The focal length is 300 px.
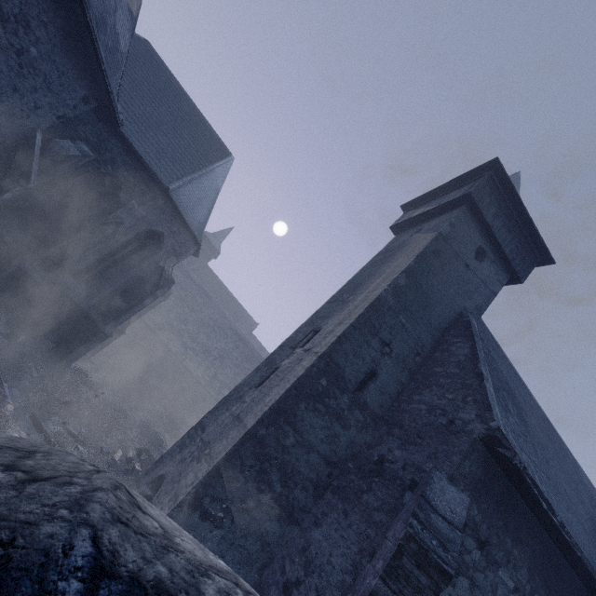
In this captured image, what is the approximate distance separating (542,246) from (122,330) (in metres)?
18.3

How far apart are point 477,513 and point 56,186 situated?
15.2 m

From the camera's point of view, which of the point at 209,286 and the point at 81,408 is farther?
the point at 209,286

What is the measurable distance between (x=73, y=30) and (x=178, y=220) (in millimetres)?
6477

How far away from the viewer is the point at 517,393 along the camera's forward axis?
33.7ft

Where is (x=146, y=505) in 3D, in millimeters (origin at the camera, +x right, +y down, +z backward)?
(-510, 698, -1004)

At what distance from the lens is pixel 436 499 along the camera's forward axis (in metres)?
4.82

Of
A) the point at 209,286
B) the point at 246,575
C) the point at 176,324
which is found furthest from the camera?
the point at 209,286

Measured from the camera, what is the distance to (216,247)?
43.5m

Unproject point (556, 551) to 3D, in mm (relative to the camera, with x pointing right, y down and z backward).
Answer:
(5420, 5322, -6250)

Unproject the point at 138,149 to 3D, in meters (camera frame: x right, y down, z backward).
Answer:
(-6.12, -5.69, -11.42)

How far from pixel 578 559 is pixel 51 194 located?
56.2 feet

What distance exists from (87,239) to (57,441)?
238 inches

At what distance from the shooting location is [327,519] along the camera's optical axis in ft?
20.7

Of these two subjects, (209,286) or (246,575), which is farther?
(209,286)

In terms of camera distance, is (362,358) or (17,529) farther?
(362,358)

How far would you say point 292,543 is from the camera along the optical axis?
20.9ft

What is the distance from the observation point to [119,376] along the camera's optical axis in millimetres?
16953

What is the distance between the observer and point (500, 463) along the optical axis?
5617 mm

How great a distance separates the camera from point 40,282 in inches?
360

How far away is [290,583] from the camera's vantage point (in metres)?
5.67

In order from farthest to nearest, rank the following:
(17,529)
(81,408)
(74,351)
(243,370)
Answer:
(243,370) > (74,351) > (81,408) > (17,529)

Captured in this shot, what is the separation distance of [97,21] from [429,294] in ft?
35.9
